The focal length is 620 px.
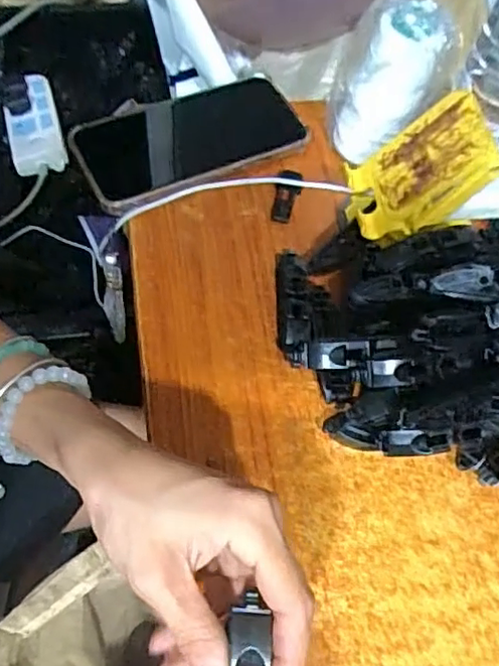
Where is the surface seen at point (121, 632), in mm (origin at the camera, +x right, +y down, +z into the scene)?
(-144, 336, 667)

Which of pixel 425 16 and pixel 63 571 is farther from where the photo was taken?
pixel 63 571

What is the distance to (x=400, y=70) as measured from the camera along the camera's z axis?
0.425 metres

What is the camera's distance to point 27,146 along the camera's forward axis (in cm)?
88.8

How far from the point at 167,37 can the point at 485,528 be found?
27.45 inches

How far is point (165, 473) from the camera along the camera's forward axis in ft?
0.801

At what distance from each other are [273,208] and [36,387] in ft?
0.779

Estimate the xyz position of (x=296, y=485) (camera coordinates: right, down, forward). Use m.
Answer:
(0.027, 0.088, 0.357)

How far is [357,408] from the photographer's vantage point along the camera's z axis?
1.179ft

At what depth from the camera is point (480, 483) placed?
374 mm

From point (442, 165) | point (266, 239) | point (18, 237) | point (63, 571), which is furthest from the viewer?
point (18, 237)

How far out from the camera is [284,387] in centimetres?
38.9

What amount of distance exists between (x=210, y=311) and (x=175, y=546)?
20.5 centimetres

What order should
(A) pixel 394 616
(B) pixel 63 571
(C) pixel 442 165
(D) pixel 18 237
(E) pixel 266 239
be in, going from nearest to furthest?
(A) pixel 394 616 < (C) pixel 442 165 < (E) pixel 266 239 < (B) pixel 63 571 < (D) pixel 18 237

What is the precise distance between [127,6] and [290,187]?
780 millimetres

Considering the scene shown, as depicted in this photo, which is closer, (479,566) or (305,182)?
(479,566)

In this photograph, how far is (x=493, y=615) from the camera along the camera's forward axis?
338mm

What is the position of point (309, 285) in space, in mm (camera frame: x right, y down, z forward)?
(38, -30, 413)

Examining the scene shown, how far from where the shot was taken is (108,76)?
3.387 feet

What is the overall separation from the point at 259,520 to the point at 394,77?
323 mm

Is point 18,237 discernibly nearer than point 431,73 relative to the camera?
No

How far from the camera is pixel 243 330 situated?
408 millimetres

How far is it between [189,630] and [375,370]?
18.1cm
